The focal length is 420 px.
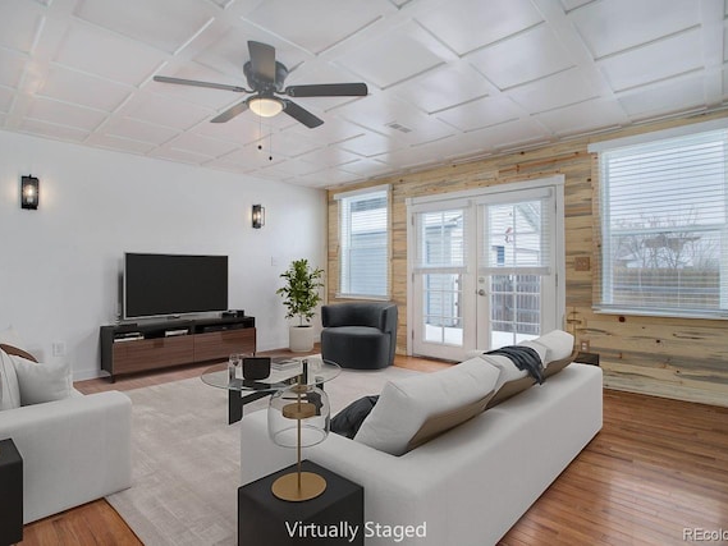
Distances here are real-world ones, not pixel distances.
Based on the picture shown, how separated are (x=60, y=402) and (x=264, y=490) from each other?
1477mm

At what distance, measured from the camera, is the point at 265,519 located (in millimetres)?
1179

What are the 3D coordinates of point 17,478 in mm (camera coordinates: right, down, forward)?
(-1317, 782, 1579)

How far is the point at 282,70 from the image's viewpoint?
291 centimetres

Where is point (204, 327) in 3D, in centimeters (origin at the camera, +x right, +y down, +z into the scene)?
(-200, 68, 523)

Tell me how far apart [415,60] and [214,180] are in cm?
372

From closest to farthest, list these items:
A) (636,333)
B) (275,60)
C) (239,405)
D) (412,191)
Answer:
1. (275,60)
2. (239,405)
3. (636,333)
4. (412,191)

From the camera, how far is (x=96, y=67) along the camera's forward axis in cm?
286

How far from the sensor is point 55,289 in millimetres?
4431

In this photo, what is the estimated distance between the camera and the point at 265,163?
542 cm

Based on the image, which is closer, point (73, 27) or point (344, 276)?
point (73, 27)

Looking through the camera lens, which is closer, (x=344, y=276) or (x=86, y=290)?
(x=86, y=290)

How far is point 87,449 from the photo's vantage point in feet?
6.77

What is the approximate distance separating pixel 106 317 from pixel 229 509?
3628 millimetres

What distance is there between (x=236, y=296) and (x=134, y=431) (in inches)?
118

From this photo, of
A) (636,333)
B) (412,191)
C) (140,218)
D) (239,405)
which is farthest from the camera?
(412,191)

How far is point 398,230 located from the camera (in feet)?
20.0

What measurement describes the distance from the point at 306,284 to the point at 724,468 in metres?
4.87

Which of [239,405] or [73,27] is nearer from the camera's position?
[73,27]

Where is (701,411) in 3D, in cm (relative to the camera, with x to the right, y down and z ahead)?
(283, 116, 360)

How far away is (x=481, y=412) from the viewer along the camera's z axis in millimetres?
1912

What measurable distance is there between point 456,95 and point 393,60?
30.2 inches

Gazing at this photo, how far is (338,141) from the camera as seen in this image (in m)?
4.51
